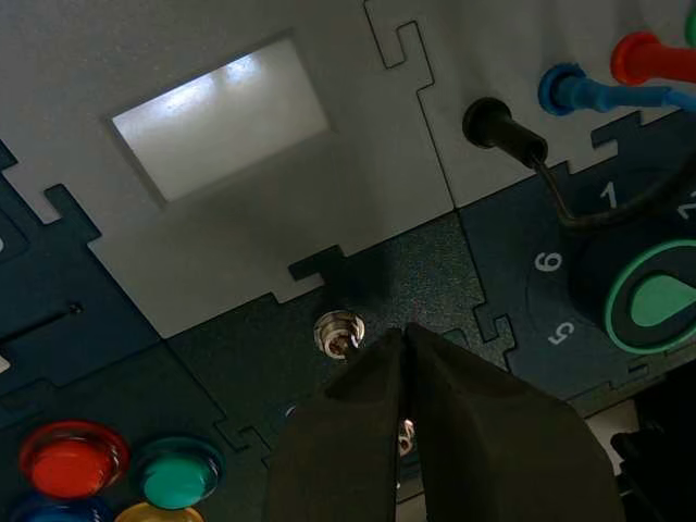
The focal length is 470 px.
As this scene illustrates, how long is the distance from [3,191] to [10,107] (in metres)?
0.02

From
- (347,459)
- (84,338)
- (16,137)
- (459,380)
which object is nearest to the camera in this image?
(347,459)

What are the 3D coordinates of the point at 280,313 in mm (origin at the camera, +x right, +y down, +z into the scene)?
(-21, 17, 151)

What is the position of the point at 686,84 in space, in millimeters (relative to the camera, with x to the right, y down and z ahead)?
(101, -53, 134)

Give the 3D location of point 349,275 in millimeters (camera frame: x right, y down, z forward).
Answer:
(1, 5, 148)

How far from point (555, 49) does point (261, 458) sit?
0.17 meters

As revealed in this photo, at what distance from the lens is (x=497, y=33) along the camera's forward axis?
0.12m

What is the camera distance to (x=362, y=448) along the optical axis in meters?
0.07

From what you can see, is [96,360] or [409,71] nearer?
[409,71]

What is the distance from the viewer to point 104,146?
0.12 meters

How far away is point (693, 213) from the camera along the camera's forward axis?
0.15 metres

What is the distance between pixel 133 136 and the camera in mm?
122

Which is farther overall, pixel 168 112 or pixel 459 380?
pixel 168 112

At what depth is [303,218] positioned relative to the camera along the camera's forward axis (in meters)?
0.14

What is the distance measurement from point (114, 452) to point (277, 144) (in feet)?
0.40

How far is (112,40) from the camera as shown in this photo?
0.11 meters

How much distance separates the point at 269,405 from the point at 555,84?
0.451 feet

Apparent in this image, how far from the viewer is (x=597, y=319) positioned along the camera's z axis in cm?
14.9

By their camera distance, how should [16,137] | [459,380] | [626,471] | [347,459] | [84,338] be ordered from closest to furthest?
[347,459]
[459,380]
[16,137]
[84,338]
[626,471]

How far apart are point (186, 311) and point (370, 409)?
8.3cm

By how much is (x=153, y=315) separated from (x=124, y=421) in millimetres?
44

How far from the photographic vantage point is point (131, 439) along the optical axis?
16.6cm

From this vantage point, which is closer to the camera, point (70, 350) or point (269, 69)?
point (269, 69)
